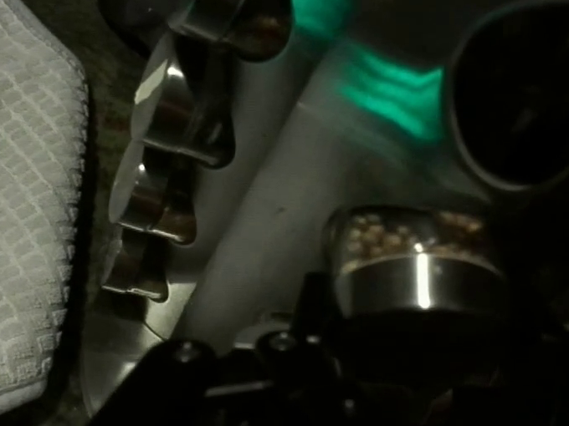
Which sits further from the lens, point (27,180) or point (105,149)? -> point (105,149)
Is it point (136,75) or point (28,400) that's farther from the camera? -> point (136,75)
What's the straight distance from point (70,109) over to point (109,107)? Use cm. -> 5.7 centimeters
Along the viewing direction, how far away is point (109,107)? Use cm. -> 46.7 centimeters
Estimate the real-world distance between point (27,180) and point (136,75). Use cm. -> 15.7 centimeters
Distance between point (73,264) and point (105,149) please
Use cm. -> 10.0 centimeters
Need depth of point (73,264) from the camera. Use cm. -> 37.7 centimeters
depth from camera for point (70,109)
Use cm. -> 41.3 centimeters
